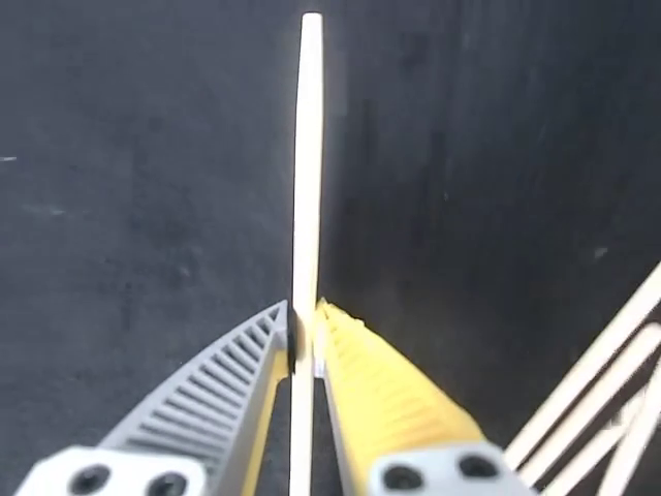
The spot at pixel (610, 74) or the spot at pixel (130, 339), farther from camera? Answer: the spot at pixel (130, 339)
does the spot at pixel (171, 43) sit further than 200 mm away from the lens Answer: no
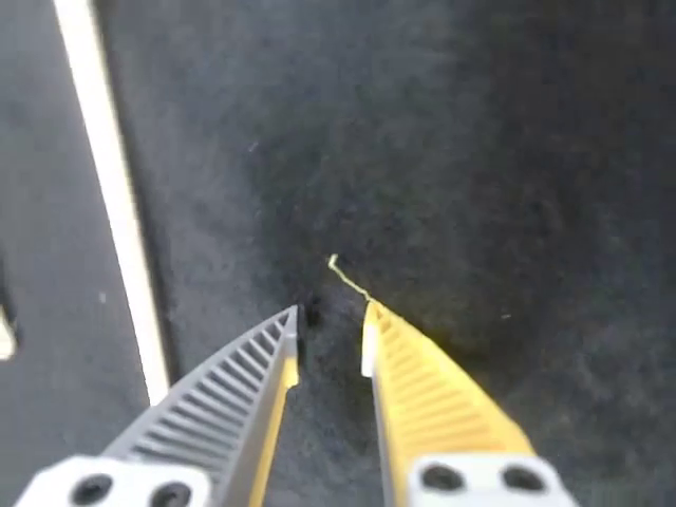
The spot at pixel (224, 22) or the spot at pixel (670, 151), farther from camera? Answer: the spot at pixel (224, 22)
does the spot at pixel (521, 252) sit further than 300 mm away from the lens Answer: no
